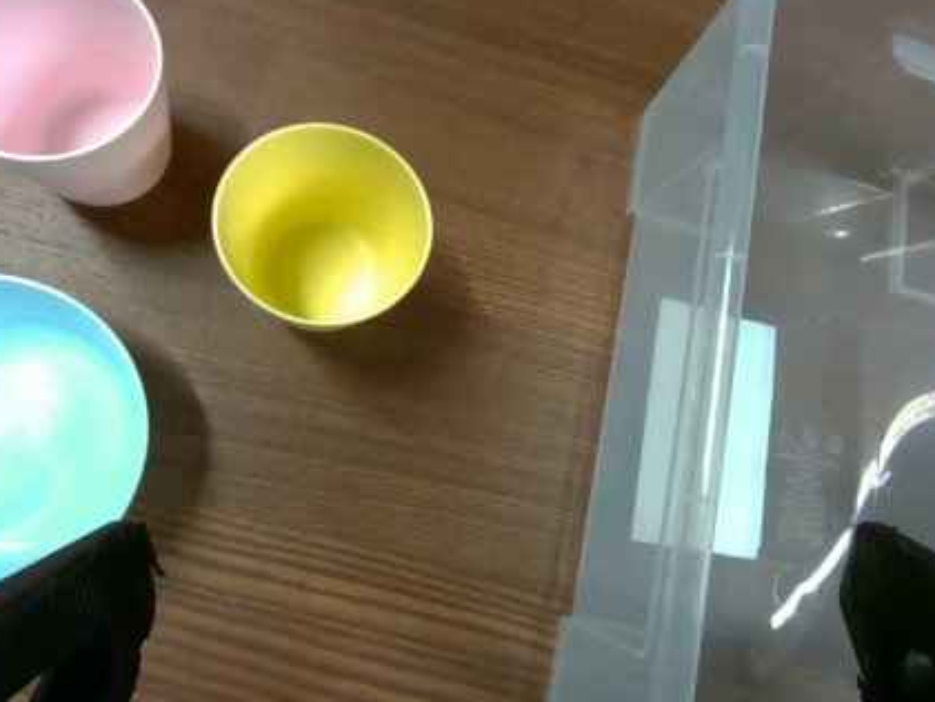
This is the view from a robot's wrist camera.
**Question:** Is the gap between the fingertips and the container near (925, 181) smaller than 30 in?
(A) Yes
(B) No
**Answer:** A

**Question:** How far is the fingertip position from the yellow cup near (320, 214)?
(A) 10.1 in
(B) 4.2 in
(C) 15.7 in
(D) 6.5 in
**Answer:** A

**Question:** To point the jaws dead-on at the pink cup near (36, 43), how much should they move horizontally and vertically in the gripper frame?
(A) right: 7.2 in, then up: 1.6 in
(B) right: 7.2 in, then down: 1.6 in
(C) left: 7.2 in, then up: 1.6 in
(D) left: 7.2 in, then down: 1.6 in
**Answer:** C

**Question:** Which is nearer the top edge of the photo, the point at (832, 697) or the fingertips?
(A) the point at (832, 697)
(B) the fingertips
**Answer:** B

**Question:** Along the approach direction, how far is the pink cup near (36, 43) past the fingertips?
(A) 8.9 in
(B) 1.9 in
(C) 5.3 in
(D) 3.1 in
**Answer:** A

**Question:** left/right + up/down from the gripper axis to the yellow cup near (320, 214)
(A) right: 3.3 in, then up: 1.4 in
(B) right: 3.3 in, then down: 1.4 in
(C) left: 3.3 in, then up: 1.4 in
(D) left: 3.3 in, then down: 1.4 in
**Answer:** D

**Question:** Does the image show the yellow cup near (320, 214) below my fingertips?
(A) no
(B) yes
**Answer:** A

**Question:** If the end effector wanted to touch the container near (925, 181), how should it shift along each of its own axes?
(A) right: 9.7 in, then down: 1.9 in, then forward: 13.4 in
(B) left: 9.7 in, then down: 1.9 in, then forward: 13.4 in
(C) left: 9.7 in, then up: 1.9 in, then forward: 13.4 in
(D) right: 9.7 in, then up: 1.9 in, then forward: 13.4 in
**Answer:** A

